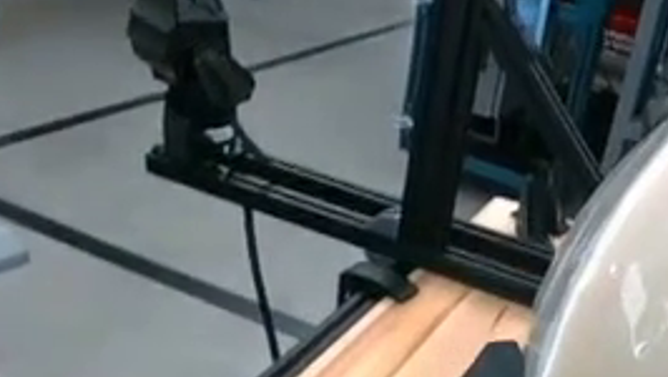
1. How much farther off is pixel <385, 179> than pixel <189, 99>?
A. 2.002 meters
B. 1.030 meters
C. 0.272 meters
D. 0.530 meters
A. 2.002 meters
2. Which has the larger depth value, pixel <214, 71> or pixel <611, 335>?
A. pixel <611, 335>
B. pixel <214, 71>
B. pixel <214, 71>
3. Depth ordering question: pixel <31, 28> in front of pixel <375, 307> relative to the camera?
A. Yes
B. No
B. No
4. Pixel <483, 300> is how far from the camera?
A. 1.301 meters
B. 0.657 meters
B. 0.657 meters
